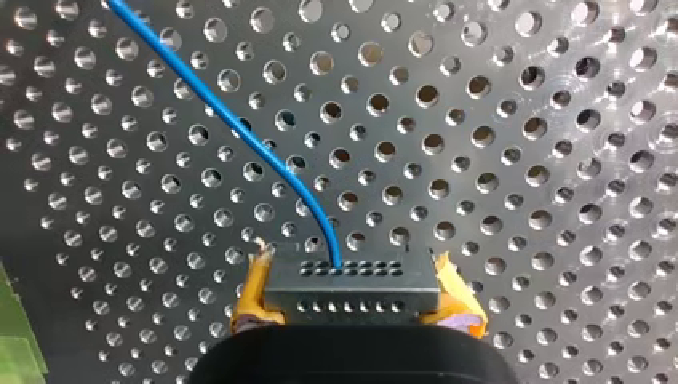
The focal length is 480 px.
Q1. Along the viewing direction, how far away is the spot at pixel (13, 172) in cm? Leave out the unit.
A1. 23.1

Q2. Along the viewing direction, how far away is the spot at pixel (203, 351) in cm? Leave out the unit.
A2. 25.6

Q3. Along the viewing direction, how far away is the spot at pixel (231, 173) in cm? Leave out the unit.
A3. 21.7

